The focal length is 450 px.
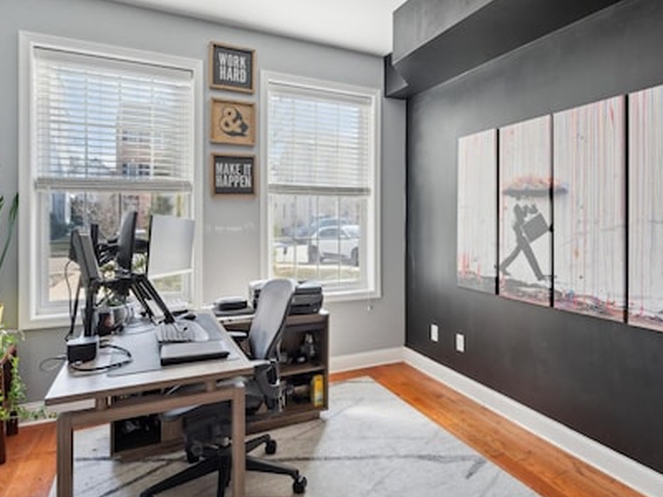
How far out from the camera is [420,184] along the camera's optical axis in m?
3.87

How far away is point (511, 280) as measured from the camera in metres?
2.84

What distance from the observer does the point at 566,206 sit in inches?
94.7

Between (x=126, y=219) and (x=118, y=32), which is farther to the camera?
(x=118, y=32)

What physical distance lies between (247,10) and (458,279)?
97.0 inches

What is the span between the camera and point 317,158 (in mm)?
3796

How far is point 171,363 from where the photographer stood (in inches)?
73.0

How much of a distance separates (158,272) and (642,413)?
2470mm

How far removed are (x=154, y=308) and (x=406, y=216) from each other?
2.18 meters

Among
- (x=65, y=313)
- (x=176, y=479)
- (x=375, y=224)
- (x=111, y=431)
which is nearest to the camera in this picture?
(x=176, y=479)

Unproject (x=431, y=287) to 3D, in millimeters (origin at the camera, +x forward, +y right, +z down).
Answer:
(3771, 856, 317)

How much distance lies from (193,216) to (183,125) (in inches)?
26.1

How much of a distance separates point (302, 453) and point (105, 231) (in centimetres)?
193

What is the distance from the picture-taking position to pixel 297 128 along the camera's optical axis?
371 cm

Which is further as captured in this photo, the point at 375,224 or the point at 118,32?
the point at 375,224

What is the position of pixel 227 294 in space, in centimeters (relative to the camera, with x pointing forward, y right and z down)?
(355, -76, 33)

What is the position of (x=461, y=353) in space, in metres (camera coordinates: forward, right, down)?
(3.41, 1.00, 0.79)

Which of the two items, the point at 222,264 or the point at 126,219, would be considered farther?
the point at 222,264

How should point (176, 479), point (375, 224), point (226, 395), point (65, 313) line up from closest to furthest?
1. point (226, 395)
2. point (176, 479)
3. point (65, 313)
4. point (375, 224)

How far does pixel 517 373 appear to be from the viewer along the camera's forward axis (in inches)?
112

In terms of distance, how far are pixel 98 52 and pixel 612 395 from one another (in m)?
3.68

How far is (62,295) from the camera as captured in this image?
3.19 m

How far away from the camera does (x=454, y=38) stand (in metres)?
2.67
